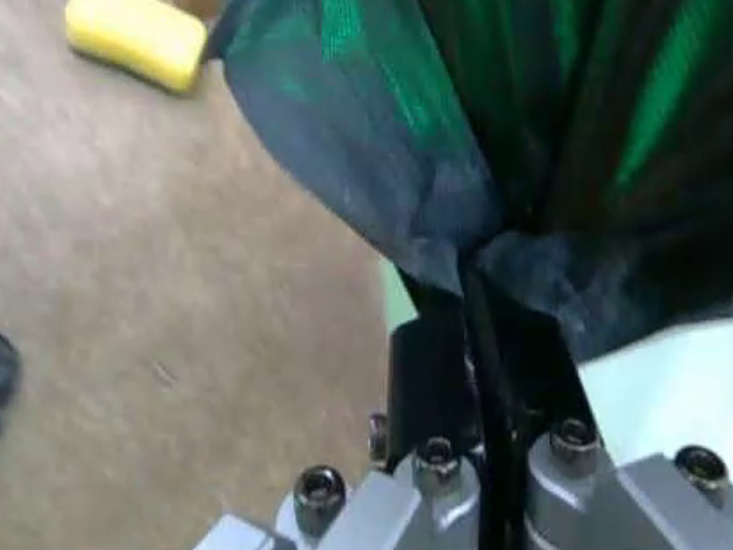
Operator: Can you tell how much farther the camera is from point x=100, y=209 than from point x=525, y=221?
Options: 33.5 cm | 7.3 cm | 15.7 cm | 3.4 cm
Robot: 33.5 cm
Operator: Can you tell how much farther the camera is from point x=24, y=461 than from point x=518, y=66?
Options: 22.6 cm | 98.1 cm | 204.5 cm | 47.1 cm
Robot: 22.6 cm
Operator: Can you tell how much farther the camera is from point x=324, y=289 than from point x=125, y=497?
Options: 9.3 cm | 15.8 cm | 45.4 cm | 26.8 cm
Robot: 15.8 cm
